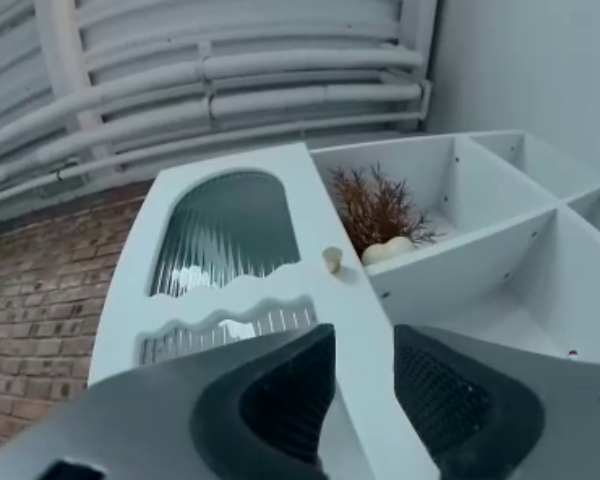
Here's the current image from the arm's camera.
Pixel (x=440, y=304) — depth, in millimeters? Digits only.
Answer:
383
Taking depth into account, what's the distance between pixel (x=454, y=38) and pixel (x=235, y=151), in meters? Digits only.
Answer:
1.243
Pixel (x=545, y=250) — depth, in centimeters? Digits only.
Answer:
32.0
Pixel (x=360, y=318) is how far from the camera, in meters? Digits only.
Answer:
0.210
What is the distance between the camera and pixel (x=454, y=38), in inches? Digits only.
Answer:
31.4
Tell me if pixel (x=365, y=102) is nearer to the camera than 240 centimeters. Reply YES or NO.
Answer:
YES
